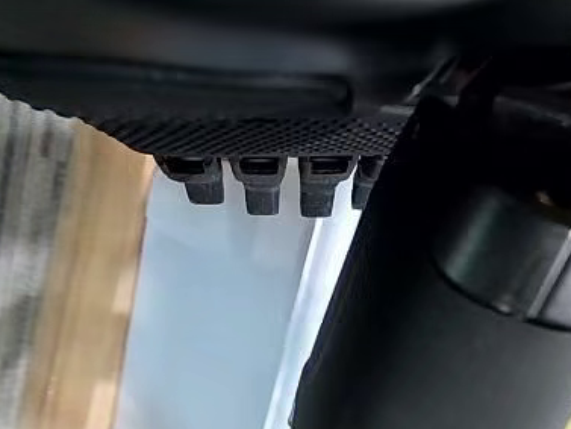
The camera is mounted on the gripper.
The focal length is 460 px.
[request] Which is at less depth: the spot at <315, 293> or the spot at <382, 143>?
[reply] Going with the spot at <382, 143>.
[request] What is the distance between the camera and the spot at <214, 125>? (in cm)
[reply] Close to 8.8 cm.
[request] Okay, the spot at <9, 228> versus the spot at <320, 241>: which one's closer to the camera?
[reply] The spot at <320, 241> is closest.
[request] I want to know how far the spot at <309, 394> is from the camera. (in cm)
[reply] It's roughly 7.7 cm from the lens.
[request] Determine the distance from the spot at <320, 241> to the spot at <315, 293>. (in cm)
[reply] Approximately 3.9 cm.
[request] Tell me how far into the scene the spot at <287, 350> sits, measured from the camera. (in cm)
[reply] About 35.3 cm.
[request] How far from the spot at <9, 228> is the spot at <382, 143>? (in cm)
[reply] My estimate is 59.5 cm.
